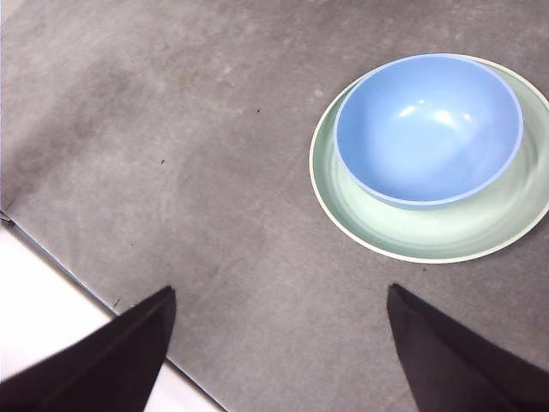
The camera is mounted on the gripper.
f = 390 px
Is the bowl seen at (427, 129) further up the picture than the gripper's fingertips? yes
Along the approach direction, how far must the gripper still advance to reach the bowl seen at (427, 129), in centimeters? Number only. 25.5
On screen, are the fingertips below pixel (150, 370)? no
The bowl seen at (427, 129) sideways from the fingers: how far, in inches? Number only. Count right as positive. 5.3
